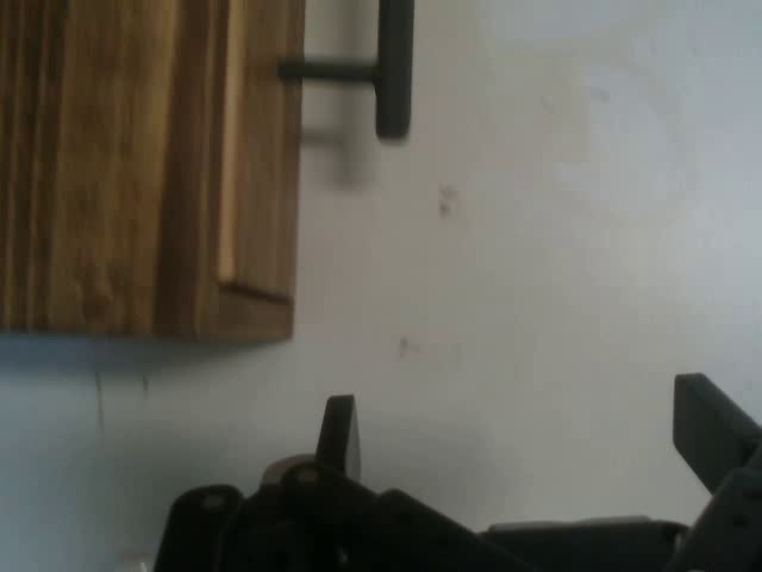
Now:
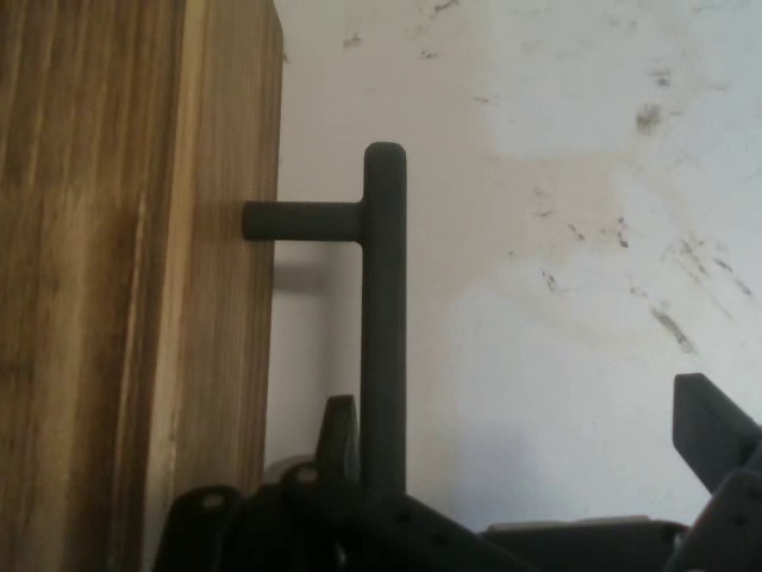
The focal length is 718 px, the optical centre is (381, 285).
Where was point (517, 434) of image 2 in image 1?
[510, 19]
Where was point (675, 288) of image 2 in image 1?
out of view
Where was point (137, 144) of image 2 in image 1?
out of view
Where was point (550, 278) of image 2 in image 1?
out of view
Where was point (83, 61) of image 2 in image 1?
out of view
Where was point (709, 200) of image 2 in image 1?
out of view
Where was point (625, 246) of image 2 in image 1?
out of view
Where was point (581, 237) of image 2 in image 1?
out of view
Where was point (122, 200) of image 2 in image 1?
out of view
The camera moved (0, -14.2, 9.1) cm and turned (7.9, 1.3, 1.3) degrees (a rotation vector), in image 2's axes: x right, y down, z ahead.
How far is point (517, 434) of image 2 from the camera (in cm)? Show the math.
Same point in image 1: (510, 19)
Lens distortion: small
Corrected for the turn = (510, 19) rotated by (-7.9, -1.3, -1.3) degrees = (484, 125)
Disparity in y = 125 - 434 = -309 px
Pixels from centre = 125 - 285 = -160 px
Depth = (focal length * move down - pixels from centre * move ahead) / disparity = (718 * (-14.2) - (-160) * 9.1) / (-309) = (-10195.6 - (-1456)) / (-309) = -8739.6 / (-309) = 28.3 cm
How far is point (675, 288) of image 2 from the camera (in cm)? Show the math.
Same point in image 1: out of view, so can't triangulate
Depth by eye: about 29.7 cm
